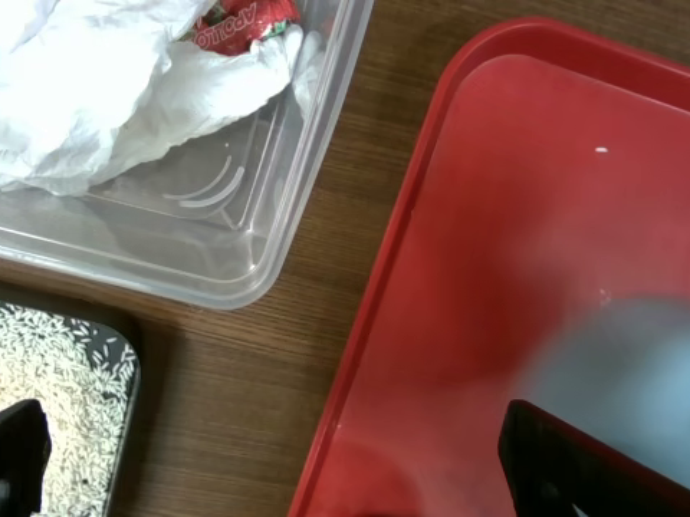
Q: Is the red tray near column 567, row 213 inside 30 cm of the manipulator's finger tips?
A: Yes
